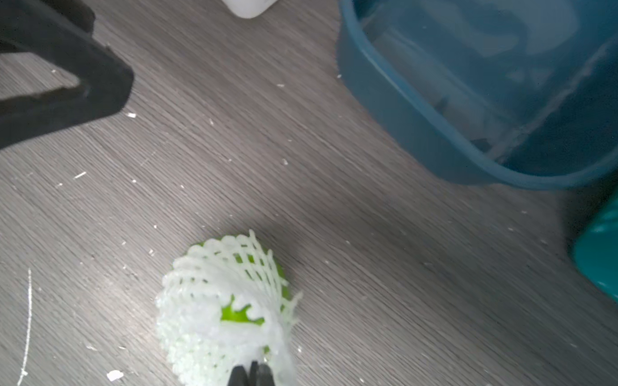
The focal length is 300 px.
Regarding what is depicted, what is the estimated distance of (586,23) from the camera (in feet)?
0.804

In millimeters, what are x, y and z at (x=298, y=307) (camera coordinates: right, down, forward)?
(-9, 74, 206)

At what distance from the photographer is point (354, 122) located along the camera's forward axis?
0.226 m

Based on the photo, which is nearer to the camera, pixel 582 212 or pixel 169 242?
pixel 169 242

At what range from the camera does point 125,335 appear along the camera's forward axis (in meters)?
0.191

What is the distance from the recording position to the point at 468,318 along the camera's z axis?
217 millimetres

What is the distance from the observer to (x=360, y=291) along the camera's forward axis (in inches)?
8.35

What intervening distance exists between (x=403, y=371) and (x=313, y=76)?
7.85 inches

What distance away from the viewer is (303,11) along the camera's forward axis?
0.232m

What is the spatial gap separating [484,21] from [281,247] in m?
0.203

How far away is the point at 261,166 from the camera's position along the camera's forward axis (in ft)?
0.707

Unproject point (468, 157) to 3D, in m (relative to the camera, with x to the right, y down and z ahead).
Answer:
(0.073, -0.015, 0.160)

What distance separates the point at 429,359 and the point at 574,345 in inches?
3.52

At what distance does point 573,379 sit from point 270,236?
209mm

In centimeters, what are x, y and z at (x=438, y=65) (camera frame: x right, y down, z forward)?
(8.6, -8.2, 23.2)

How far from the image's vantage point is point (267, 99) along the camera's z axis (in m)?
0.222

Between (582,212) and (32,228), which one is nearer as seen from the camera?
(32,228)

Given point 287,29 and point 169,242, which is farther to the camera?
point 287,29

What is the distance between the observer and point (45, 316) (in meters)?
0.186

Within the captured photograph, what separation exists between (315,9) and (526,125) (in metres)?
0.163

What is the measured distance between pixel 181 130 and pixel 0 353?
206mm
